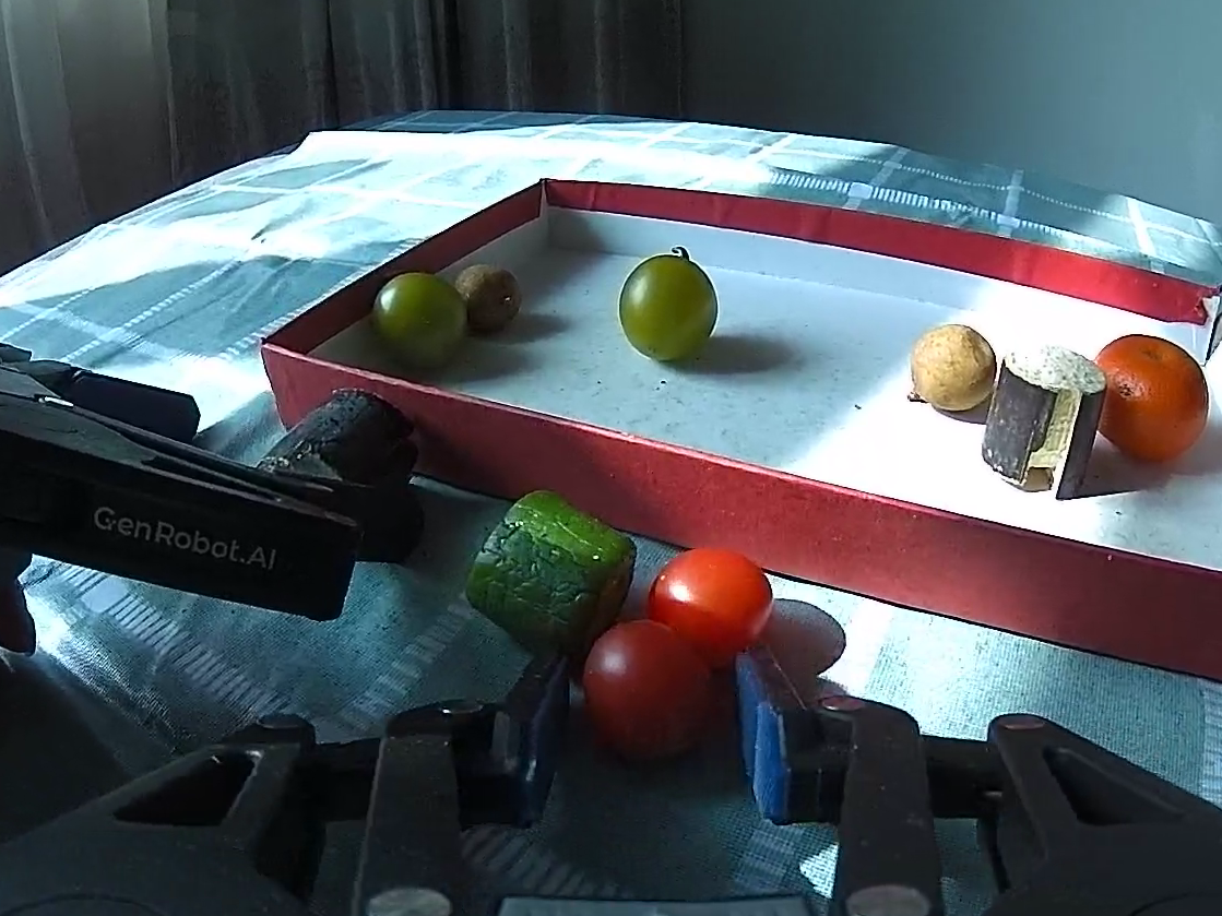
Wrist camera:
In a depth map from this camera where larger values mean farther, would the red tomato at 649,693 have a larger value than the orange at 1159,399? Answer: no
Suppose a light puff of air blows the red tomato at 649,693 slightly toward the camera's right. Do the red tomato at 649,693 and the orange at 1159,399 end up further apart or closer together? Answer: closer together
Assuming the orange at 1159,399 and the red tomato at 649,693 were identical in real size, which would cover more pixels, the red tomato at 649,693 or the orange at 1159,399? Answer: the red tomato
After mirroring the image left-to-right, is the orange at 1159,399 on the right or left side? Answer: left
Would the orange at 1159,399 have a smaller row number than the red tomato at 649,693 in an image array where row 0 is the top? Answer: yes
